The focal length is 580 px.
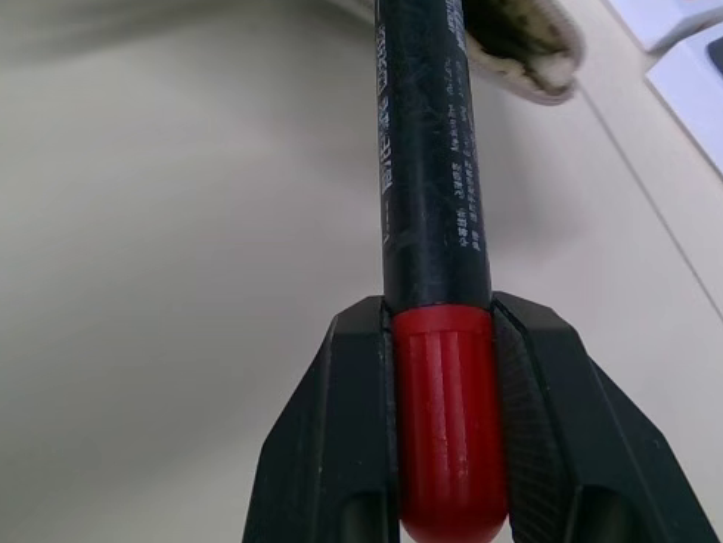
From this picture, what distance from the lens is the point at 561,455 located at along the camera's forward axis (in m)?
0.06

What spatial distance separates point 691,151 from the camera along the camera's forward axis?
0.28m

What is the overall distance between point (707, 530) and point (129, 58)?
183 mm

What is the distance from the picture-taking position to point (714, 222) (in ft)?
0.88

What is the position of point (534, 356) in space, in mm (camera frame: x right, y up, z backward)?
(22, -11, -72)

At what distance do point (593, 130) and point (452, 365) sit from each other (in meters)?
0.22

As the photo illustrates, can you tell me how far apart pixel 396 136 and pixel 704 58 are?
24.6 cm

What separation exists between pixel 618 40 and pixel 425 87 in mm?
243

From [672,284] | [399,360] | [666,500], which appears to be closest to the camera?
[666,500]

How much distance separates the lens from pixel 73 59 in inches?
6.70

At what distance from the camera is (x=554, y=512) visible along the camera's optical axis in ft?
0.20

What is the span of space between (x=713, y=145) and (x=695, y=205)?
34 mm

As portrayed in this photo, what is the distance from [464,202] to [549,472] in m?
0.05

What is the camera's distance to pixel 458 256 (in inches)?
3.47

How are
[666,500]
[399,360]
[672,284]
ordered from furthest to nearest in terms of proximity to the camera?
[672,284] > [399,360] > [666,500]

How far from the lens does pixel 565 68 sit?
0.17 meters

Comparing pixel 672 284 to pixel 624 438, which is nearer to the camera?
pixel 624 438

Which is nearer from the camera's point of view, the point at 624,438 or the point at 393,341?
the point at 624,438

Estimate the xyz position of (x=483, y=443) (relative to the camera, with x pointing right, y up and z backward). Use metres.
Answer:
(0.016, -0.022, -0.074)

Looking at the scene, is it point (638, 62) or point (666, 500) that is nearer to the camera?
point (666, 500)

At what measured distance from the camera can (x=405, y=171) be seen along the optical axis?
9.6 cm

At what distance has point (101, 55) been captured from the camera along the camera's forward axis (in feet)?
0.57

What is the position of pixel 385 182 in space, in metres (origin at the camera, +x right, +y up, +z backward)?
(0.004, 0.015, -0.100)
